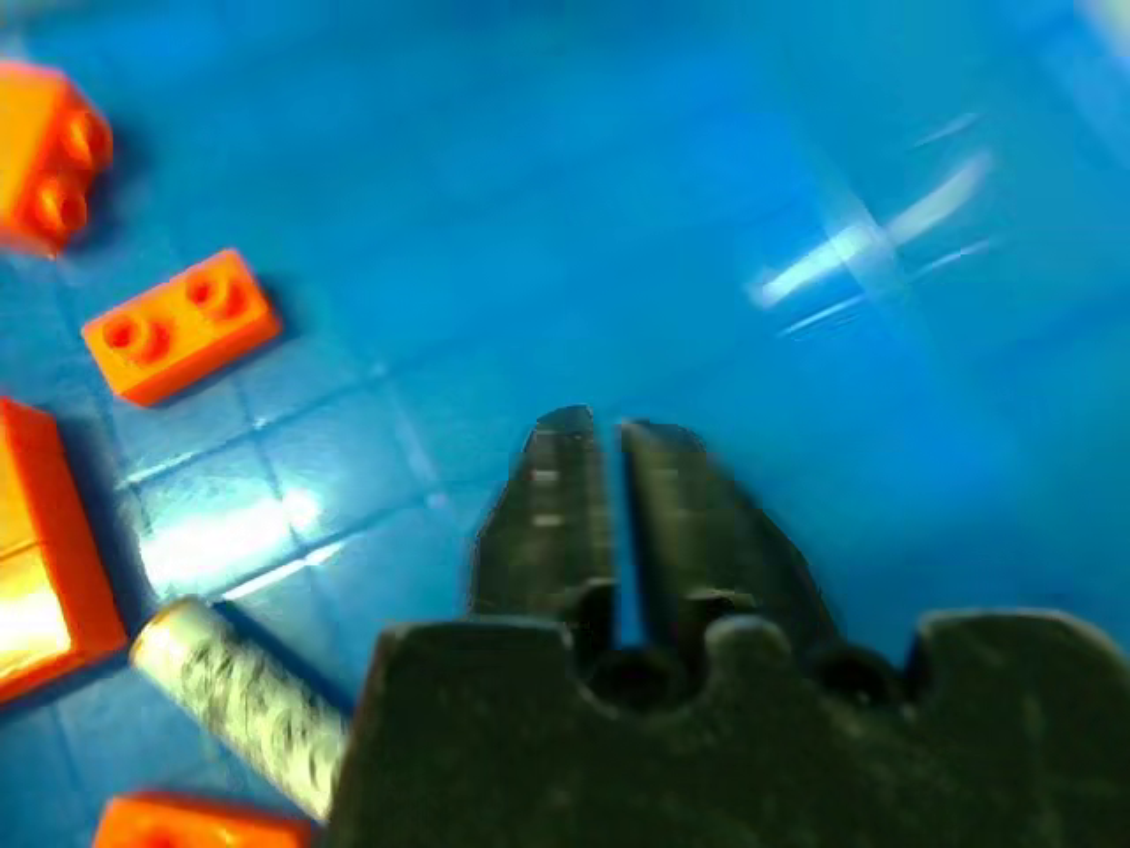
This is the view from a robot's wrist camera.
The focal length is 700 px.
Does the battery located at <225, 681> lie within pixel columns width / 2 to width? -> no
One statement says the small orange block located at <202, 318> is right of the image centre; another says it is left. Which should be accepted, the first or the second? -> the second
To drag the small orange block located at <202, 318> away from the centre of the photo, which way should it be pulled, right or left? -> left
